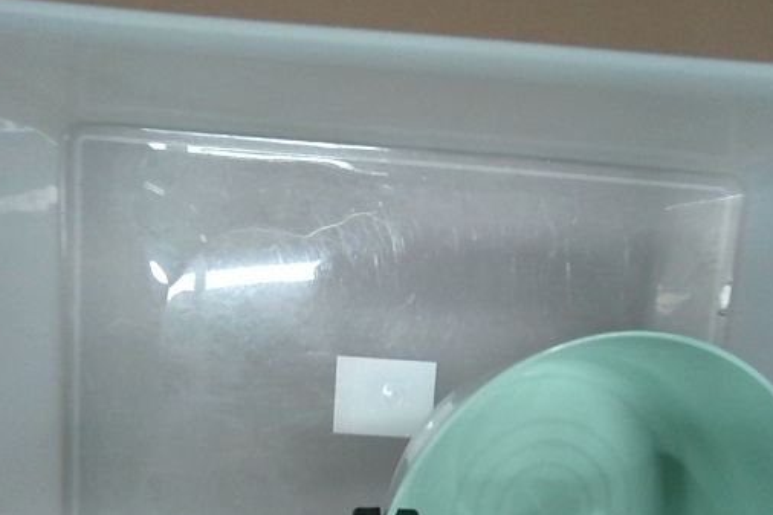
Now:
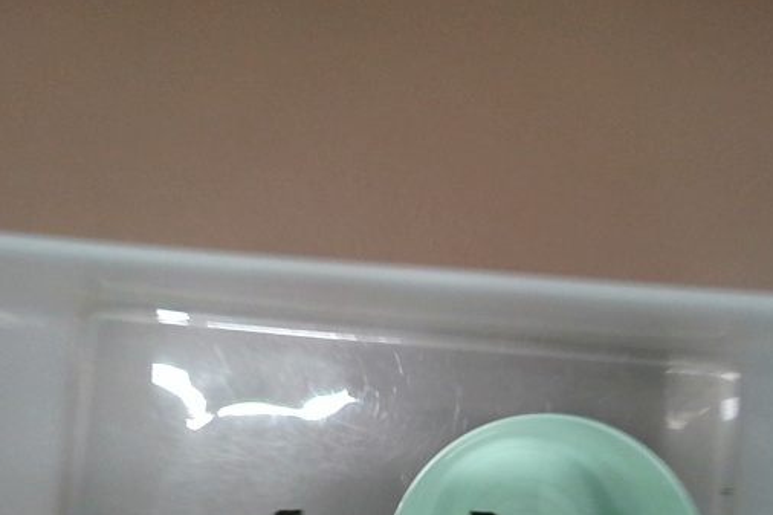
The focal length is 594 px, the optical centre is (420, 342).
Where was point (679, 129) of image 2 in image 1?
out of view
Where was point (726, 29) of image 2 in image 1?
out of view
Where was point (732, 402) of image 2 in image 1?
[733, 227]
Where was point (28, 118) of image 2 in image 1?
out of view
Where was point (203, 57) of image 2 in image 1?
out of view
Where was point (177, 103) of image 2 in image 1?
out of view
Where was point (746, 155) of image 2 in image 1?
out of view
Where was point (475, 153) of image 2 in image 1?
out of view
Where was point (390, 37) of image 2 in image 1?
out of view
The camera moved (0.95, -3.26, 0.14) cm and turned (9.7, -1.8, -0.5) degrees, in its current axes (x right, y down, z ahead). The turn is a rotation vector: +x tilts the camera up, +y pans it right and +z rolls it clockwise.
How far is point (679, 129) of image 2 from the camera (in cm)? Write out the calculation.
Same point in image 1: out of view, so can't triangulate
Depth by eye ≈ 27.2 cm
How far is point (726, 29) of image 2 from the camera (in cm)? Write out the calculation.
Same point in image 1: out of view, so can't triangulate
Depth by eye ≈ 27.5 cm
